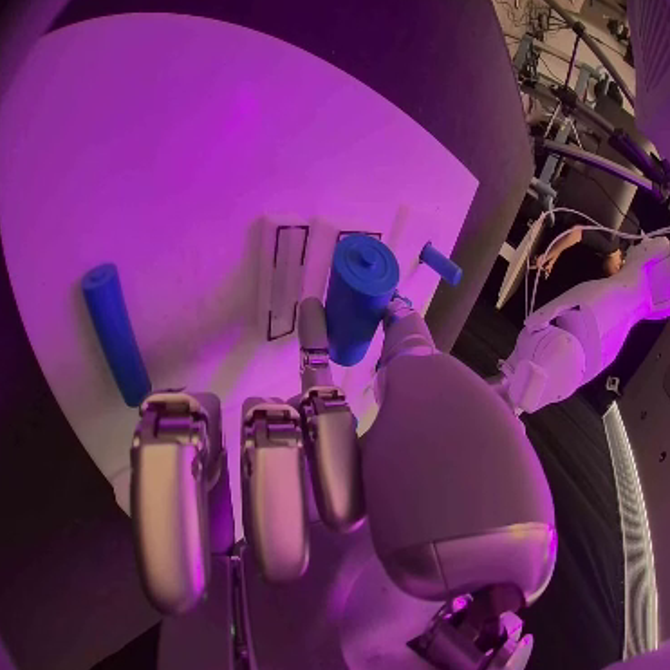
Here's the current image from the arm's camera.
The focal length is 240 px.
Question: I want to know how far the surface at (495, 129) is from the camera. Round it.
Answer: 23 centimeters

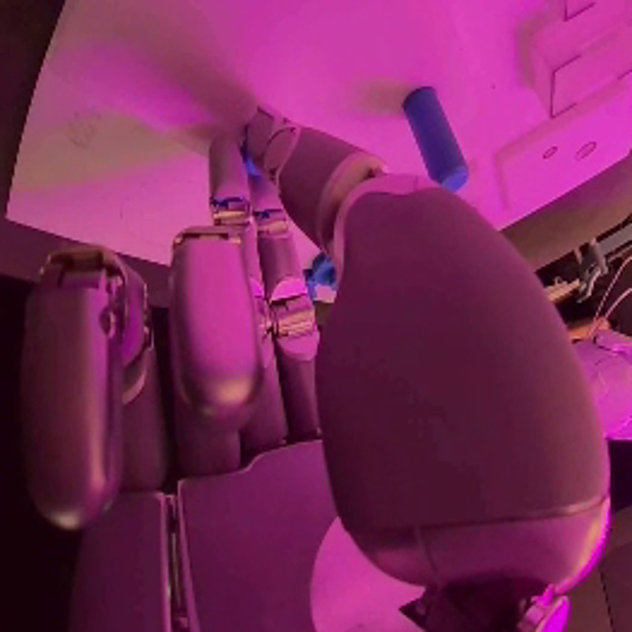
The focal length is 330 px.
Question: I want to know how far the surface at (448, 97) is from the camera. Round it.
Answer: 14 centimeters

